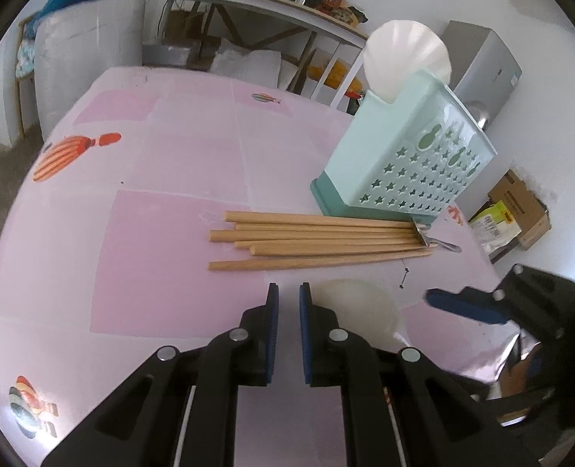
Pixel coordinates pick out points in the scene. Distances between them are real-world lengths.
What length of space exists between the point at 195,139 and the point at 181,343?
177 millimetres

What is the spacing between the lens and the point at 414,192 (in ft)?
0.657

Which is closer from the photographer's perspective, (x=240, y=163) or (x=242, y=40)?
(x=240, y=163)

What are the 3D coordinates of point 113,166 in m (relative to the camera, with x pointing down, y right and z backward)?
(-0.051, -0.133, -0.138)

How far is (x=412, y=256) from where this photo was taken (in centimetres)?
21.8

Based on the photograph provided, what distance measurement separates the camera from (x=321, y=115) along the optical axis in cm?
39.2

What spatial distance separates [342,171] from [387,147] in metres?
0.049

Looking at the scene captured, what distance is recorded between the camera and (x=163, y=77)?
271 mm

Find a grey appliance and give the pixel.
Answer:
(485,63)

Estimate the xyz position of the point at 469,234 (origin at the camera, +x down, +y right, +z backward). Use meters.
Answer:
(0.001, 0.374, -0.374)

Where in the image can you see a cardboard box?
(519, 216)

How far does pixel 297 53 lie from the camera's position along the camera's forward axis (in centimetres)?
139.4

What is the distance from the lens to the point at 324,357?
0.232 ft

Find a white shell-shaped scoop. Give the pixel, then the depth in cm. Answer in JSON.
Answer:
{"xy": [406, 55], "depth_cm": 10.8}

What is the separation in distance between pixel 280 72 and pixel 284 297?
1486 millimetres

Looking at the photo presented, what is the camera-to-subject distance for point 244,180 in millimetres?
187

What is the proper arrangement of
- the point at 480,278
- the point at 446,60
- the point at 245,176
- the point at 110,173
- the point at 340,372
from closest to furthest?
1. the point at 340,372
2. the point at 446,60
3. the point at 110,173
4. the point at 245,176
5. the point at 480,278

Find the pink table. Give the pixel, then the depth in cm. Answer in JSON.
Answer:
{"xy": [156, 227], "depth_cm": 12.7}

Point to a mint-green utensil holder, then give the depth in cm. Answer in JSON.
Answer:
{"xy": [405, 162], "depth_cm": 16.1}

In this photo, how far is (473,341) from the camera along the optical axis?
17.6cm

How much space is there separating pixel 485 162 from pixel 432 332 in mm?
199
